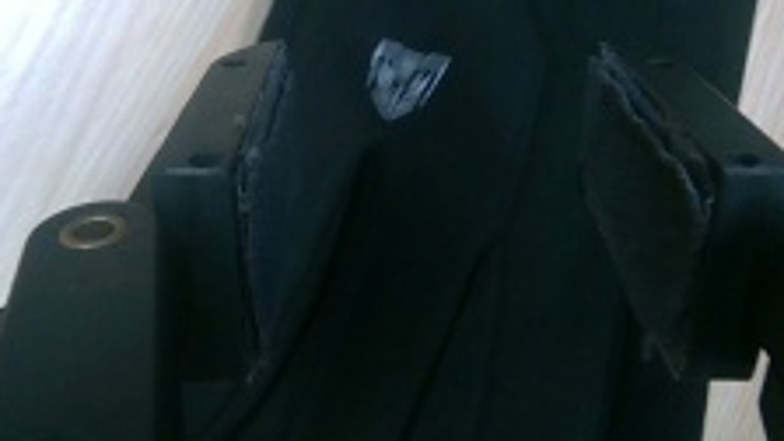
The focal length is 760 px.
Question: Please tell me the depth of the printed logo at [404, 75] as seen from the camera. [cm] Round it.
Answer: 15

